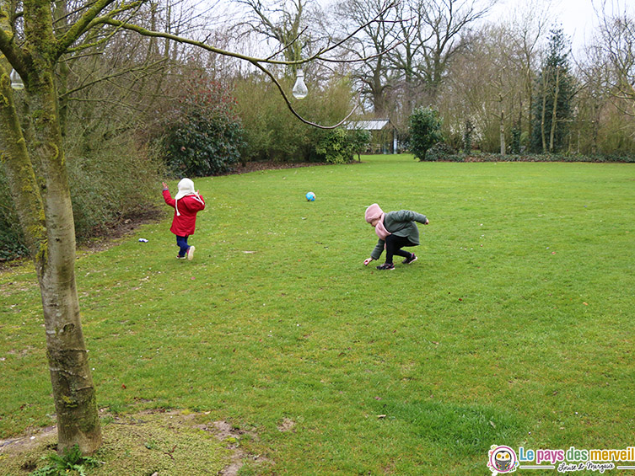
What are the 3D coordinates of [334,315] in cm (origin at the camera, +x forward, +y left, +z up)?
(620, -21, -97)

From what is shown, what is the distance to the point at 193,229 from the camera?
363 inches

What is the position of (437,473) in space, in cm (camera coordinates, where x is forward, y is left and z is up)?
(320, -77, -152)

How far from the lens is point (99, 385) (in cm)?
446

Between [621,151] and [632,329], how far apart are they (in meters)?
31.2

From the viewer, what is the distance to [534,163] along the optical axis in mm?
31982

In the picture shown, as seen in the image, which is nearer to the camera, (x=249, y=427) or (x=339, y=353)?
(x=249, y=427)

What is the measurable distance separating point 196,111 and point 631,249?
1911 centimetres

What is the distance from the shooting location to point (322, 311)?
20.9 feet

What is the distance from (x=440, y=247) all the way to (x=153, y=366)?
6.25 meters

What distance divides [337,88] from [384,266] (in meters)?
25.4

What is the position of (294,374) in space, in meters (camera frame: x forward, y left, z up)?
(4.65, 0.21, -1.28)

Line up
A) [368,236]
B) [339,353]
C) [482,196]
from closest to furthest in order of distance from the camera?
[339,353], [368,236], [482,196]

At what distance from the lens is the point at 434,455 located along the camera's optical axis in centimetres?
340

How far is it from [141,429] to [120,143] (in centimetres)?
1123

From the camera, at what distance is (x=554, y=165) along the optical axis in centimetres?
2911

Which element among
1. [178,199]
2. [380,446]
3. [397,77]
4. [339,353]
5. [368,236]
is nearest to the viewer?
[380,446]

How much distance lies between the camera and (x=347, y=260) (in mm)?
8823

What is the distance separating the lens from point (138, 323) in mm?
6123

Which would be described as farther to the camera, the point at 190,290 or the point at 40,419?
the point at 190,290

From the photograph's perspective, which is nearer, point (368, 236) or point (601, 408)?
point (601, 408)

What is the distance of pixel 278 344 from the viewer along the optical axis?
5.39m

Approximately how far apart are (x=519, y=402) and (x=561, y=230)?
7679mm
